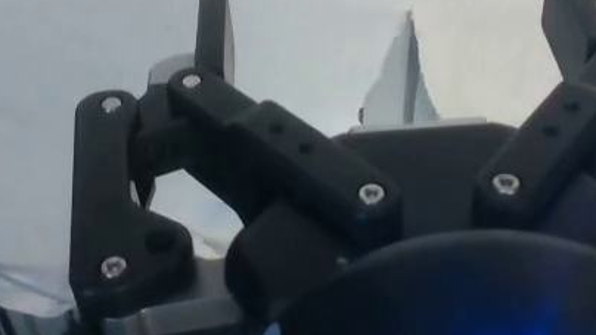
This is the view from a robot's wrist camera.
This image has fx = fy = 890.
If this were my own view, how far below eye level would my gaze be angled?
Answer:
43°
